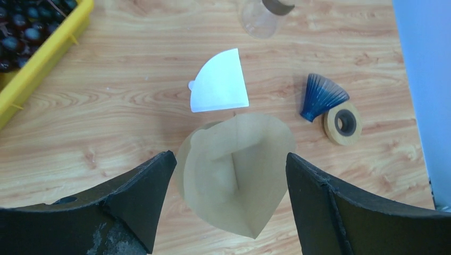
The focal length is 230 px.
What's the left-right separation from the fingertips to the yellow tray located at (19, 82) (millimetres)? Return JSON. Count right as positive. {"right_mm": -262}
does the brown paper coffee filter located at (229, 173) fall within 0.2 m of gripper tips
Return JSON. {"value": true}
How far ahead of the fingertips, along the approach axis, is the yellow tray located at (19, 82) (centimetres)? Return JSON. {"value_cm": 14.4}
